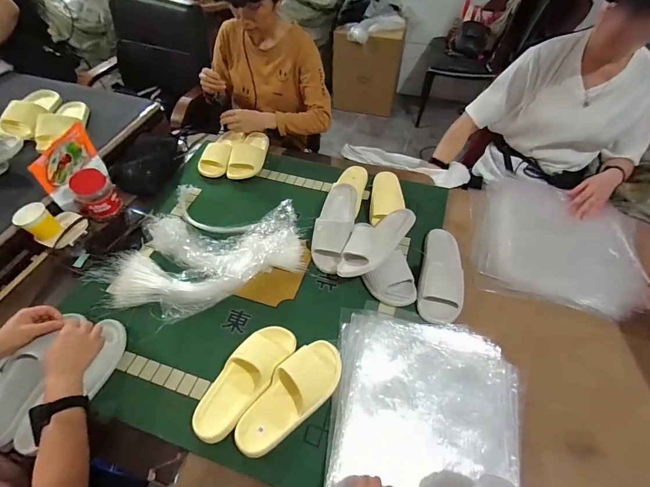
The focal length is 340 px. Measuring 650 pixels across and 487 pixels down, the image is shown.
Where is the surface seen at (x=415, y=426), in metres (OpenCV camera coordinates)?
(0.170, 0.343, 0.642)

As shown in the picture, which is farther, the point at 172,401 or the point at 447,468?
the point at 172,401

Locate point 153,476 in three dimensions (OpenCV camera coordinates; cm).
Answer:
(-30.3, 41.4, 60.8)

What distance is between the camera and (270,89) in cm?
115.8

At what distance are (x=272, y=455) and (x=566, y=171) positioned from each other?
1134 millimetres

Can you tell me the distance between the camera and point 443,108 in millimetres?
2040

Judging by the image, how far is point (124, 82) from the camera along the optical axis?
5.098ft

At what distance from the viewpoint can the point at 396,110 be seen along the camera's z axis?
2.290m

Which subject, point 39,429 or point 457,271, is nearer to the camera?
point 39,429

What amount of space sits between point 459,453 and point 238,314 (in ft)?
1.717

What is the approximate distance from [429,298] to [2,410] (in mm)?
886

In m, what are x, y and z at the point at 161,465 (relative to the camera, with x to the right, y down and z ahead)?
(-0.294, 0.400, 0.619)

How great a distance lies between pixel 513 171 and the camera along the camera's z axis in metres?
1.113

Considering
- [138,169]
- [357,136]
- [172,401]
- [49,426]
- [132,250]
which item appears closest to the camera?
[49,426]

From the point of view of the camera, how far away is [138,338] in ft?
2.497

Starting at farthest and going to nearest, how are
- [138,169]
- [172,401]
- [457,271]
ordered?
[138,169], [457,271], [172,401]

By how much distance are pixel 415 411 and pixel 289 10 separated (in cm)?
236.0

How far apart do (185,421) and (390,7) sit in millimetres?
2256

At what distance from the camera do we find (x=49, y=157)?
0.823 metres

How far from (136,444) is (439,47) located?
2278mm

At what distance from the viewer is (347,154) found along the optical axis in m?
1.112

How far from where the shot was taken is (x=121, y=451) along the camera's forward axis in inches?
24.93

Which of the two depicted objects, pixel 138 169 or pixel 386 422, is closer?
pixel 386 422
